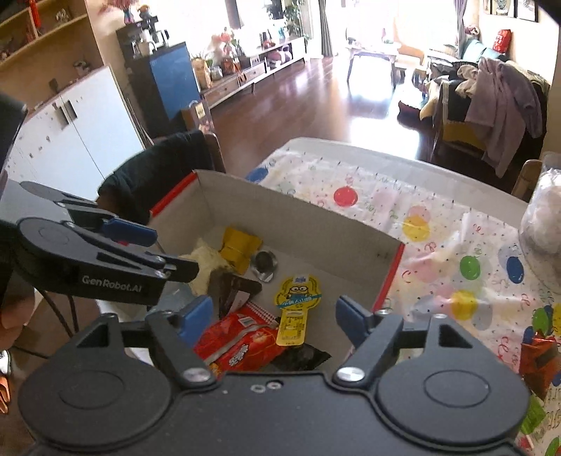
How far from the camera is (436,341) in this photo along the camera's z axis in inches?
2.56

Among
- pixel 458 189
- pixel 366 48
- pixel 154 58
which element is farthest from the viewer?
pixel 366 48

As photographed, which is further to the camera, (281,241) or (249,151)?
(249,151)

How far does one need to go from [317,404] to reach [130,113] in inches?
89.62

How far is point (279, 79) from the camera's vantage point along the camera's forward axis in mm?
3065

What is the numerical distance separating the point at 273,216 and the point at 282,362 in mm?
168

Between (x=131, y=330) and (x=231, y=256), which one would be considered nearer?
(x=131, y=330)

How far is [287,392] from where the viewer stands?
52mm

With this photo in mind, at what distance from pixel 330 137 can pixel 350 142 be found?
17.9 centimetres

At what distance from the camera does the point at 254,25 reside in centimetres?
259.4

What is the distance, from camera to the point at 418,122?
191.4 cm

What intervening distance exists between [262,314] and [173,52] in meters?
2.168

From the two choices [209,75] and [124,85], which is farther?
[209,75]

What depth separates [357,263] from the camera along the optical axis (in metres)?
0.282

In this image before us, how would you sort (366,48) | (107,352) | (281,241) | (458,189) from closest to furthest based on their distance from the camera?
(107,352) → (281,241) → (458,189) → (366,48)

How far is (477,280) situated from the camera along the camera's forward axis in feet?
0.941

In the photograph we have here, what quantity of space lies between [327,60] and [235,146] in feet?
9.889

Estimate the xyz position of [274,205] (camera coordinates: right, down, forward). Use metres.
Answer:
(-0.001, -0.040, 0.301)

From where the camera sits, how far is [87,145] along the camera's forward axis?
132.3 centimetres

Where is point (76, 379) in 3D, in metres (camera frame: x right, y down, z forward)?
(-0.049, 0.035, 0.044)

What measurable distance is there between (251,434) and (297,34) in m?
4.601

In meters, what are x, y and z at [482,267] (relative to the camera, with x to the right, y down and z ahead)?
(0.309, 0.040, 0.297)

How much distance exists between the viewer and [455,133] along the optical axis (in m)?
1.375
